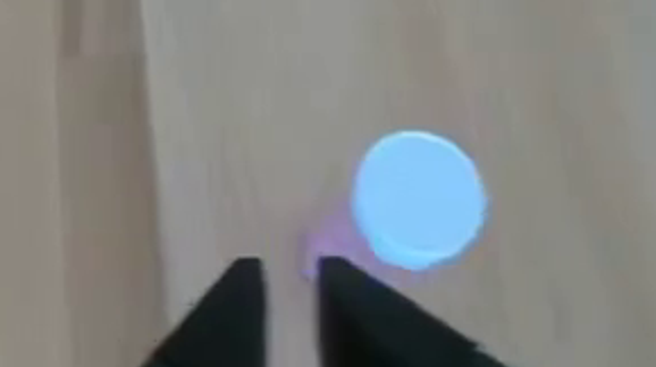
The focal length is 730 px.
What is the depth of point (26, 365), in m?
0.323
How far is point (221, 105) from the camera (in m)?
0.215
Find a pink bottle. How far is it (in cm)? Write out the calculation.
Position in the image: (416, 198)
Edge pixels: (353, 191), (449, 259)
Size in the image = sqrt((449 - 353)**2 + (259 - 191)**2) = 118 px
True size ~ 2.4 cm
Depth = focal length * true size / size in the image = 730 * 2.4 / 118 = 14.8 cm
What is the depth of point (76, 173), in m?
0.355
